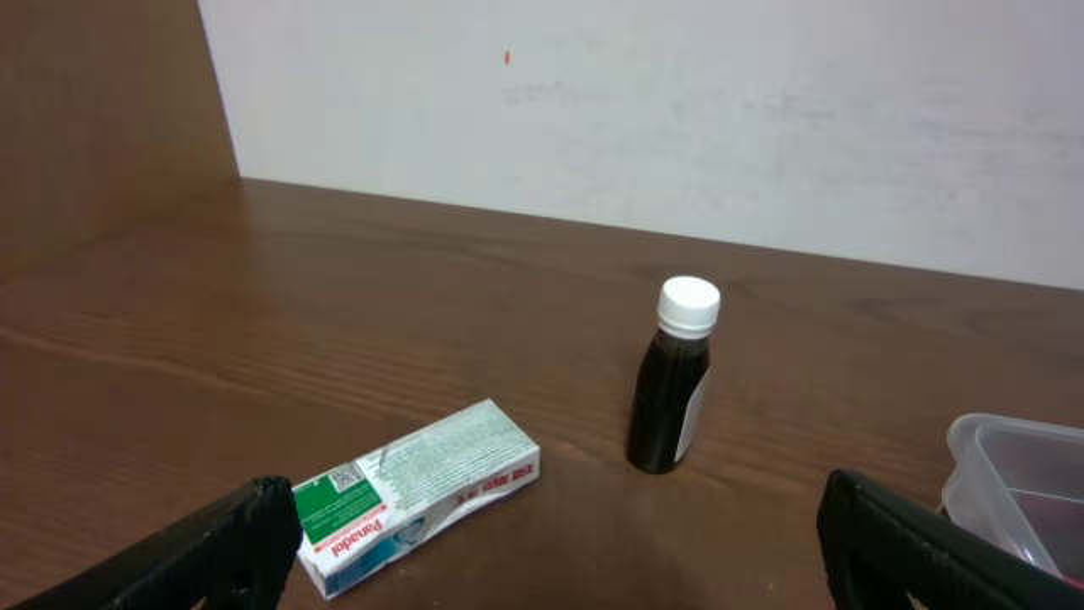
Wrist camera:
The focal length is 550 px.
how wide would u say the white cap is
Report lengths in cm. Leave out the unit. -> 2.9
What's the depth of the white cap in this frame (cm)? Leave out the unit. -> 26.6
